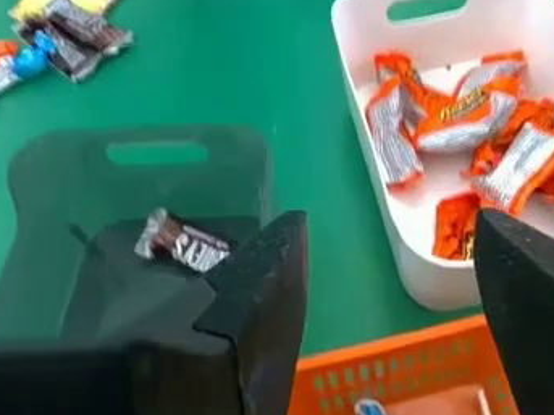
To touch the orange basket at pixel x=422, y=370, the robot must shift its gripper 28mm right, 122mm down and 94mm forward.
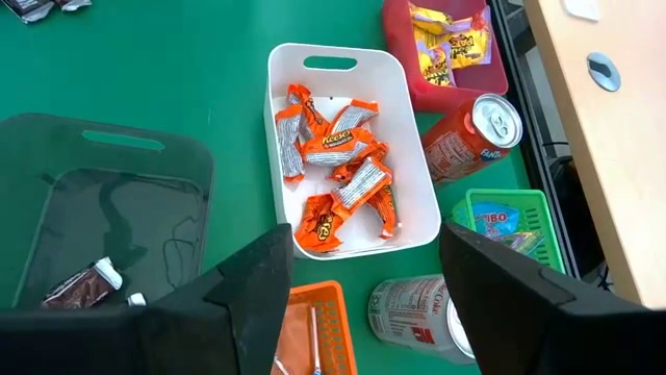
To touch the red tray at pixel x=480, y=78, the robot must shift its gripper 183mm right, 33mm up and 363mm forward.
